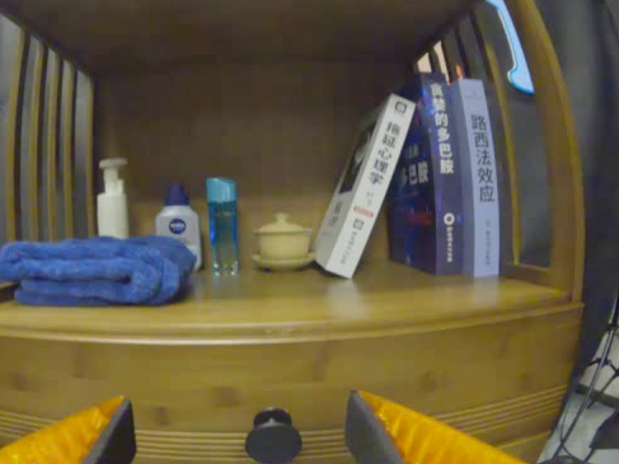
what's the real distance the small white bottle near x=178, y=223 to the countertop near x=308, y=295
(a) 0.130 m (b) 0.250 m (c) 0.068 m (d) 0.479 m
b
How far does the small white bottle near x=178, y=223 lie from the point of view of this shot?
(a) 0.934 m (b) 0.543 m
b
What's the depth to the dark round knob near x=273, y=437?
(a) 0.249 m (b) 0.115 m
a
So how far away from us is the countertop near x=308, y=295 in this picture?
(a) 0.743 m (b) 0.200 m (c) 0.385 m (d) 0.104 m
c
The folded blue towel near x=98, y=270: less than 0.2 m from camera?
(a) No (b) Yes
a
i need the depth for the spot at pixel x=249, y=206
(a) 0.361 m (b) 0.634 m
b
How distant is the dark round knob near x=273, y=437 from the spot at pixel x=85, y=266?
(a) 0.064 m (b) 0.222 m (c) 0.119 m (d) 0.412 m
b
If I'm looking through this camera, how far away is the pump bottle near x=112, y=200?
(a) 0.526 m (b) 0.218 m (c) 0.339 m
a
